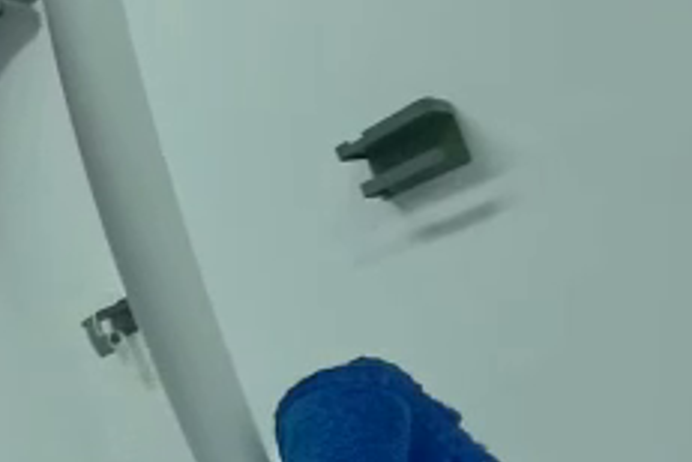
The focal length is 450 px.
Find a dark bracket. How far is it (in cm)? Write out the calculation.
Location: (408, 148)
Edges: (371, 164), (461, 123)
Apparent size = √((461 − 371)² + (164 − 123)²) = 99 px
Physical size ≈ 15.3 cm
Distance = focal length × physical size ÷ apparent size = 450 × 15.3 ÷ 99 = 69.5 cm
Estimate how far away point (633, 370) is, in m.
0.624
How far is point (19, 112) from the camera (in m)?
1.538
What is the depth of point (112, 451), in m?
1.713
